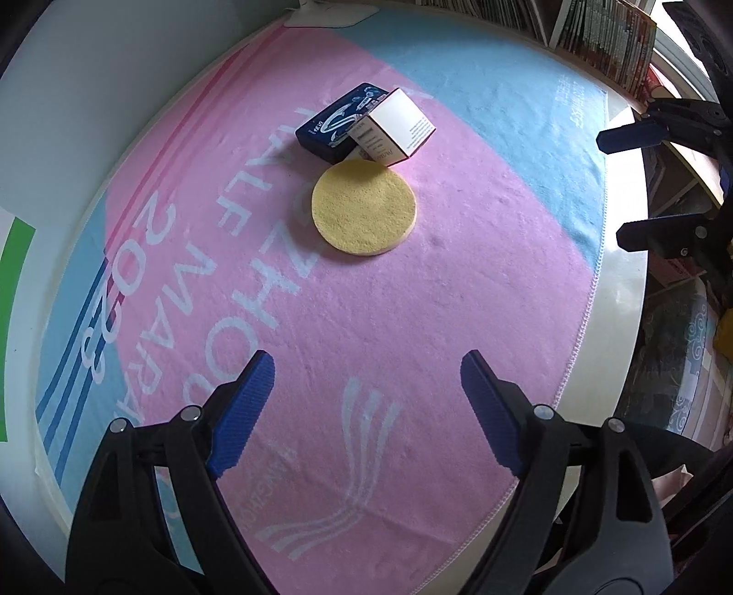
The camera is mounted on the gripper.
the surface at (216, 260) observed depth:
0.200 metres
true distance the surface at (216, 260) to the surface at (396, 75):
0.261 metres
the surface at (396, 75) camera range:
0.244 metres
viewer distance to the surface at (380, 422):
0.161 metres
the surface at (485, 103) distance from viewpoint:
0.225 metres
